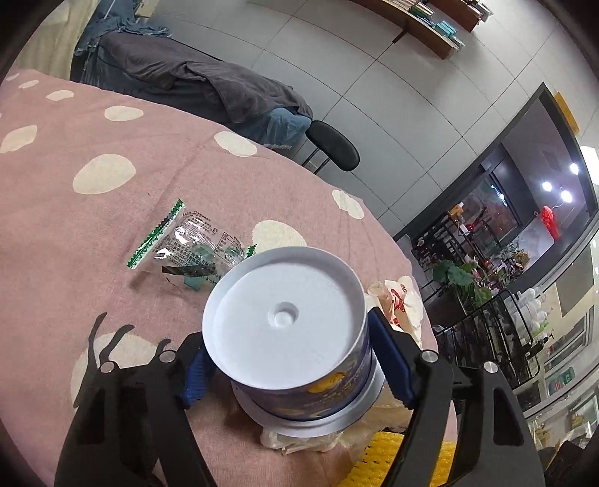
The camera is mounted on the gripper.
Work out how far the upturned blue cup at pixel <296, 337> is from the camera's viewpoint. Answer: 3.1 inches
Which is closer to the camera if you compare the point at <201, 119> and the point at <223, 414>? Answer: The point at <223, 414>
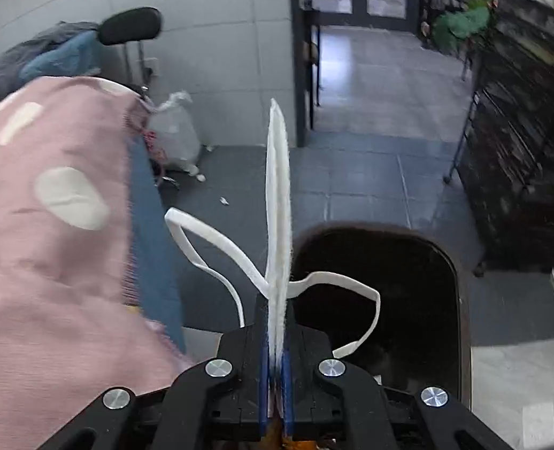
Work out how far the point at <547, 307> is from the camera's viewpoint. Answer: 31.0 inches
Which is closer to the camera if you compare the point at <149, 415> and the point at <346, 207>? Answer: The point at <149, 415>
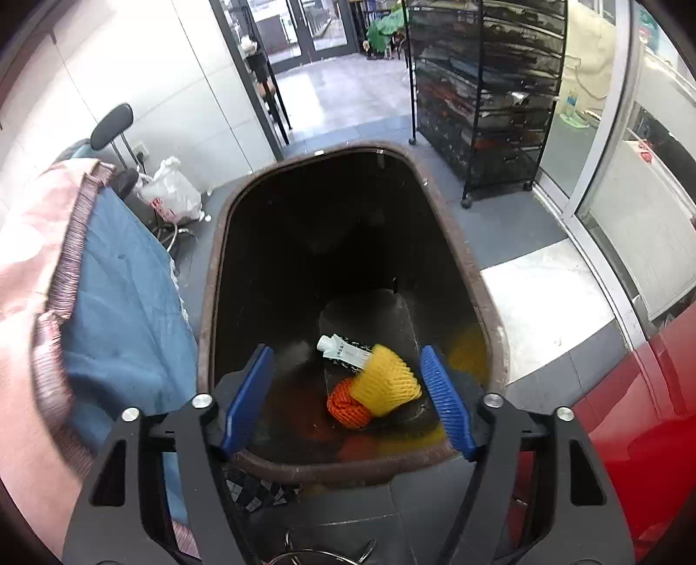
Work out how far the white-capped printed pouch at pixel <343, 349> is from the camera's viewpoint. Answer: 16.4 inches
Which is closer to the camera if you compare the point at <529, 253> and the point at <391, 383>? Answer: The point at <391, 383>
